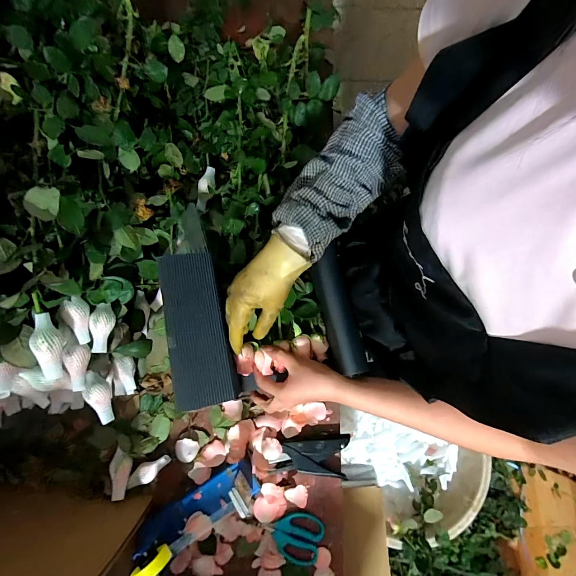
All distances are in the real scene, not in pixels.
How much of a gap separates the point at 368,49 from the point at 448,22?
1.047 meters

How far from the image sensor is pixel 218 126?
24.07 inches

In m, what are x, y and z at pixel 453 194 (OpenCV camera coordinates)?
(0.120, -0.068, 0.221)

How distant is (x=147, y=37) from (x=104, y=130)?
0.907ft

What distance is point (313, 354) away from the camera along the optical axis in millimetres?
487

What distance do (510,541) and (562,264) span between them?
1.707 meters

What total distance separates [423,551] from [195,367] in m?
1.013

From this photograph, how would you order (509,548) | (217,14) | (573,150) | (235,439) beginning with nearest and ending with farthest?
(573,150) → (235,439) → (217,14) → (509,548)

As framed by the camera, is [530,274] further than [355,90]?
No

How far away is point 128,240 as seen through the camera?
471mm

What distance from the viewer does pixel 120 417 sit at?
21.86 inches

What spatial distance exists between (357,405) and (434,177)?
30.5cm

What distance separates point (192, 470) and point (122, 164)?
1.803 feet

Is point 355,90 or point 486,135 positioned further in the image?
point 355,90

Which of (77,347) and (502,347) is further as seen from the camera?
(77,347)

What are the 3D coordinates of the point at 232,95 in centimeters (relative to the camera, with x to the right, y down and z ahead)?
(-11.9, -41.1, 64.9)

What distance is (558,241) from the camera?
0.607 feet

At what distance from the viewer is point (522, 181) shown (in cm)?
18.7

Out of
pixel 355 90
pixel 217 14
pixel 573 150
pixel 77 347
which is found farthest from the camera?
pixel 355 90

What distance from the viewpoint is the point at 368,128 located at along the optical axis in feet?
1.205

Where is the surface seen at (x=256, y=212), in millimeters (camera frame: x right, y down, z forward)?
(-54, -129, 520)

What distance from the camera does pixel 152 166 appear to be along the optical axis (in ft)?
2.071

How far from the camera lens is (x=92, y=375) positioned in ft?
1.502
